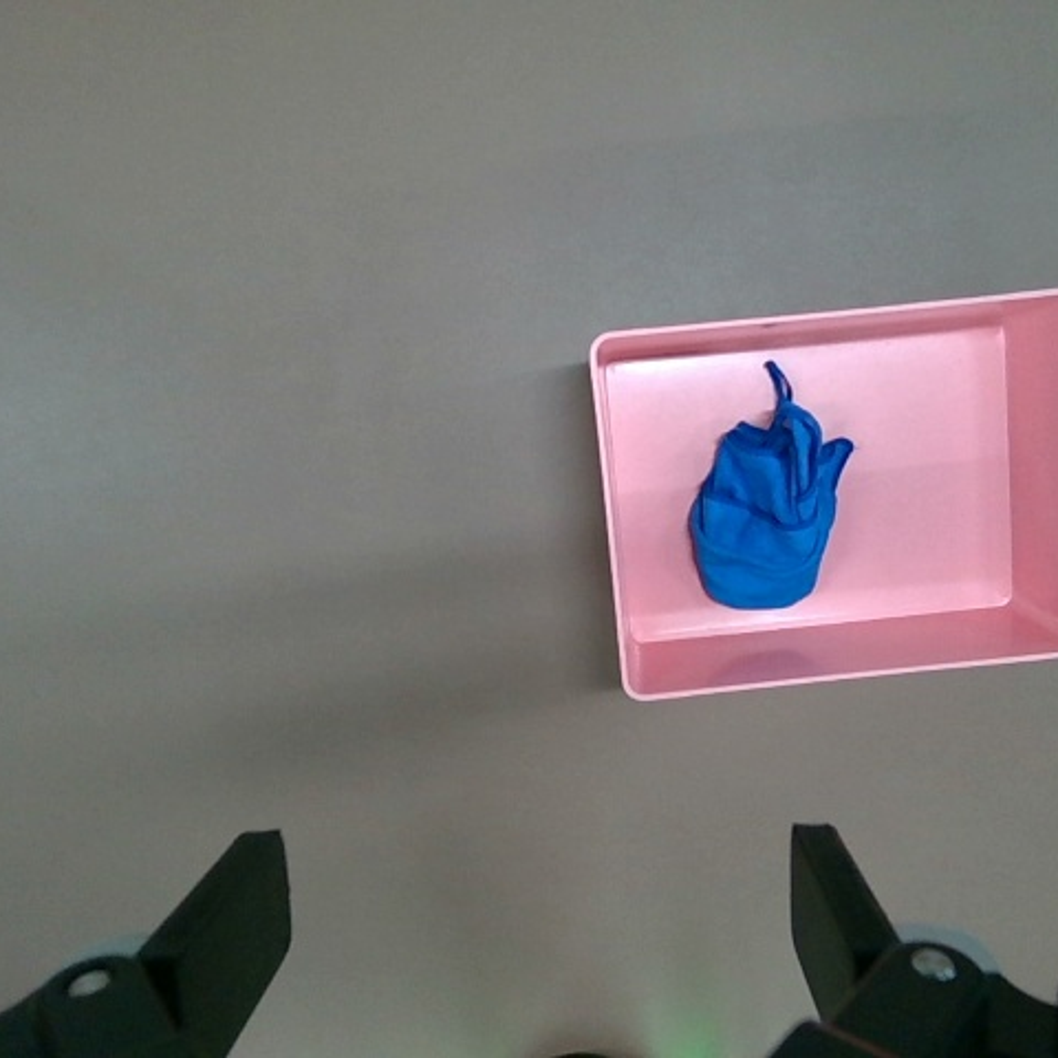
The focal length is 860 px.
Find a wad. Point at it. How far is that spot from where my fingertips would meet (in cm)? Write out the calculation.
Where the fingertips would meet: pixel (539, 843), depth ≈ 16.4 cm
Wad: pixel (765, 512), depth ≈ 62.1 cm
Ahead = object depth - fingertip depth = 62.1 - 16.4 = 45.7 cm
Right of the fingertips ≈ 13.4 cm
Down from the fingertips ≈ -7.4 cm
Straight-line distance = sqrt(ahead^2 + right^2 + down^2) = sqrt(45.7^2 + 13.4^2 + (-7.4)^2) = 48.2 cm
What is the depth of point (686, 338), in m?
0.570
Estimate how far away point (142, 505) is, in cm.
64.1
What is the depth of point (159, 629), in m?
0.656
